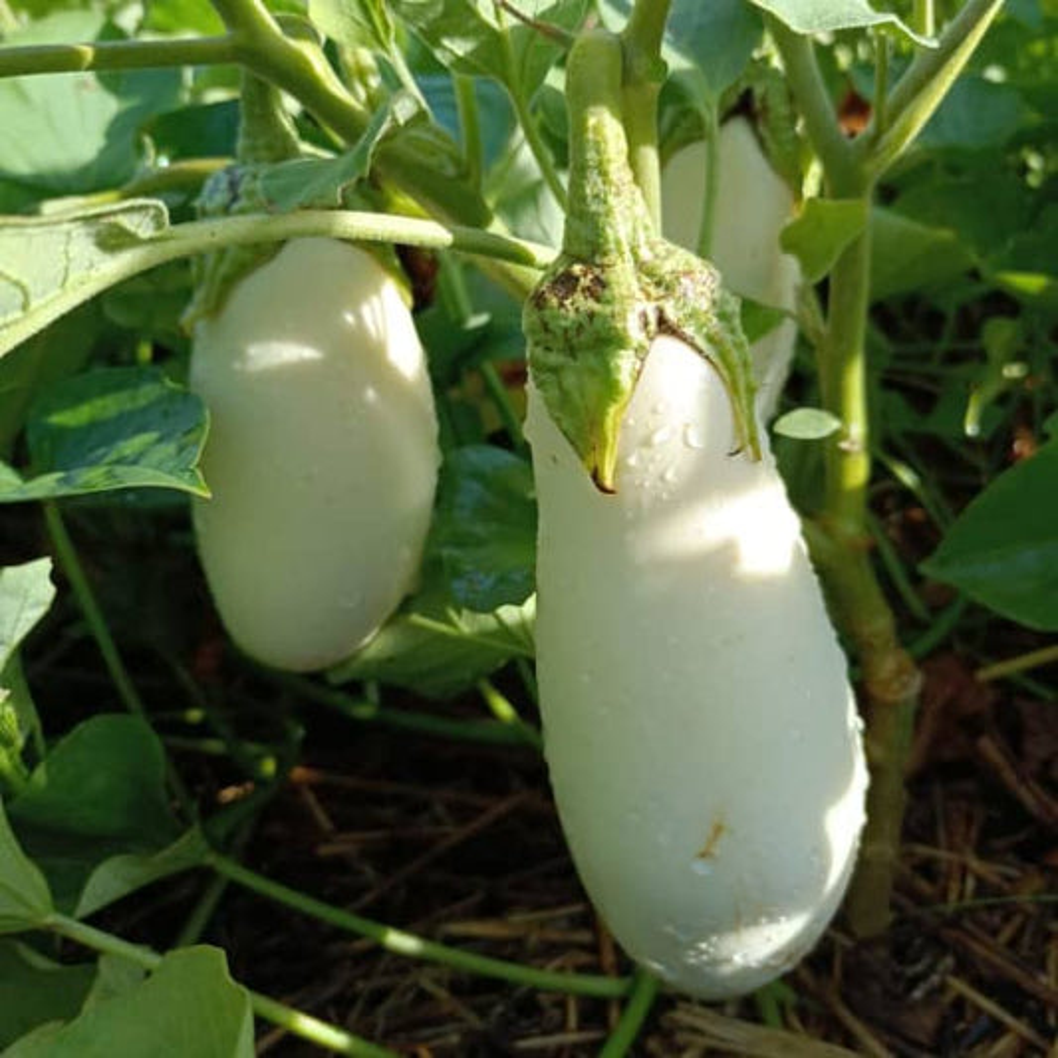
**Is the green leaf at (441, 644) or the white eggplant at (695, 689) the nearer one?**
The white eggplant.

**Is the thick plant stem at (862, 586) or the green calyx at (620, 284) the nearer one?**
The green calyx.

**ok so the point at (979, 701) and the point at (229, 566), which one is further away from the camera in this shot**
The point at (979, 701).

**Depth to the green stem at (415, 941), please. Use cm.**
About 64.7 centimetres.

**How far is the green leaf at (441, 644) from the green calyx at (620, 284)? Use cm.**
About 15.9 centimetres.

